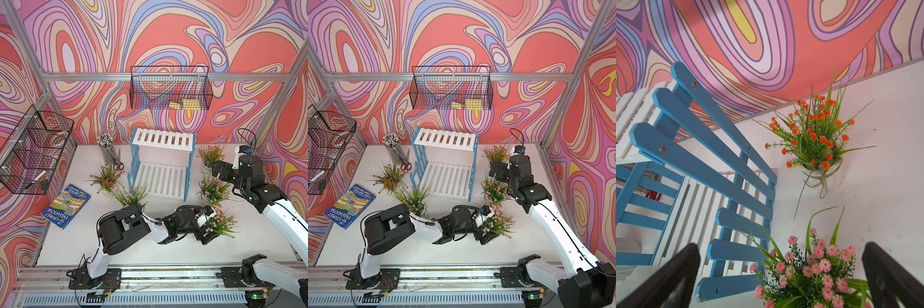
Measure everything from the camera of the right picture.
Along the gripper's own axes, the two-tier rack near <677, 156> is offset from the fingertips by 0.11 m left, 0.01 m up and 0.09 m forward.
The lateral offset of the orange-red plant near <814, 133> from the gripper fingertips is 0.04 m right.
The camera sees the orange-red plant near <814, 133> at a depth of 0.25 m.
